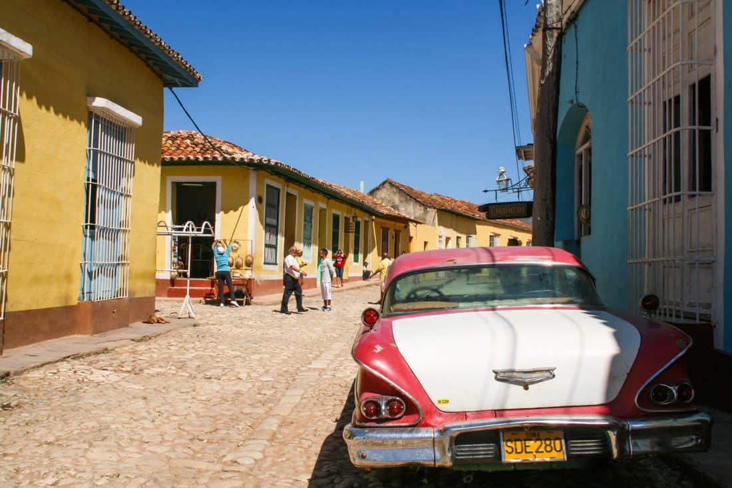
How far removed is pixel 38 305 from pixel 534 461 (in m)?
6.36

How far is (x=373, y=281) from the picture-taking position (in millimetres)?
28594

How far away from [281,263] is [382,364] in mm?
15434

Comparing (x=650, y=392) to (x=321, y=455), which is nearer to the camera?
(x=650, y=392)

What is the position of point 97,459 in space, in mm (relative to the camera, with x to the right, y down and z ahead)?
(-1646, 1318, 3955)

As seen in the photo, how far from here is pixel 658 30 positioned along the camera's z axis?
6.26m

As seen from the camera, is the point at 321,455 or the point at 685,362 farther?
the point at 321,455

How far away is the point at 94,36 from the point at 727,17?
7455mm

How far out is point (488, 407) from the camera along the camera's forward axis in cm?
293

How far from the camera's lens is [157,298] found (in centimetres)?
1540

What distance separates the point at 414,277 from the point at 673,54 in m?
3.52

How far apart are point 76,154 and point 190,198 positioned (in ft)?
37.6

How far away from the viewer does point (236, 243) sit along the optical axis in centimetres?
1578

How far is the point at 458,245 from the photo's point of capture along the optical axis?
4144 cm

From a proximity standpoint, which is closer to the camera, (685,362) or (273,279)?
(685,362)

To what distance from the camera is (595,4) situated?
28.4 ft

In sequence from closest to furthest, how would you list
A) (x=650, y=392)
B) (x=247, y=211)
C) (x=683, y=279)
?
1. (x=650, y=392)
2. (x=683, y=279)
3. (x=247, y=211)

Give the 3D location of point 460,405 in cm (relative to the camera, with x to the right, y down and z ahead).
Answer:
(43, 74, 295)

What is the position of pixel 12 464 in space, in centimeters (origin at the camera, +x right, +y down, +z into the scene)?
(-208, 130, 381)

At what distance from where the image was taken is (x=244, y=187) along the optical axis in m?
16.0

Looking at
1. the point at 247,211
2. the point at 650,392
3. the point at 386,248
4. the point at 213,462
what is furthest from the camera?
the point at 386,248

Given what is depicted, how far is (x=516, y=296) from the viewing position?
13.2 feet

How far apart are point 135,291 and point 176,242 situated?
6493mm
